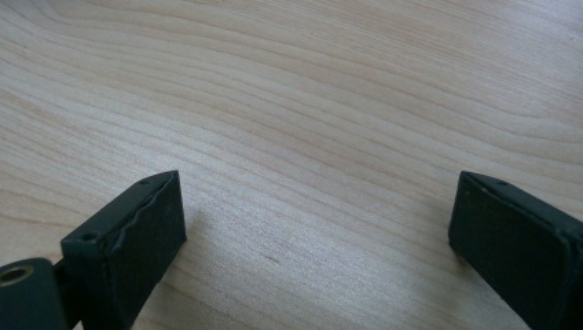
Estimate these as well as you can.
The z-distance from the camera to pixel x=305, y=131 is 11.6 cm.
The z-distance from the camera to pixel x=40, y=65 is 13.3 cm.
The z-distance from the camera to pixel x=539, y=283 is 6.0 cm.
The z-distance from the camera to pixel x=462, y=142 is 11.4 cm.
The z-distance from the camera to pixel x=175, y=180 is 8.0 cm.
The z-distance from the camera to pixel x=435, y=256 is 9.4 cm.
